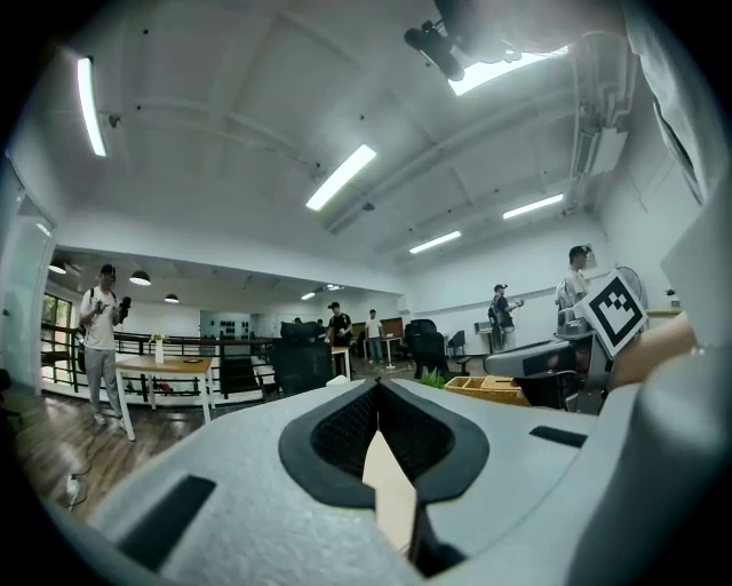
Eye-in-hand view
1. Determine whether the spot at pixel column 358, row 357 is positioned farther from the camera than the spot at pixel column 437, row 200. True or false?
True.
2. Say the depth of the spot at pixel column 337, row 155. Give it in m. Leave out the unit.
2.19
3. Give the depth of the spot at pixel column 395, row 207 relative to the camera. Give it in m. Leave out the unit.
3.30
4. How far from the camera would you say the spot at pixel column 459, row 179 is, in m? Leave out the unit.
2.44
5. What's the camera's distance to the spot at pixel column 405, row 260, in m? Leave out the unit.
5.30
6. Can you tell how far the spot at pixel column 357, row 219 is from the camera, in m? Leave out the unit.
3.36
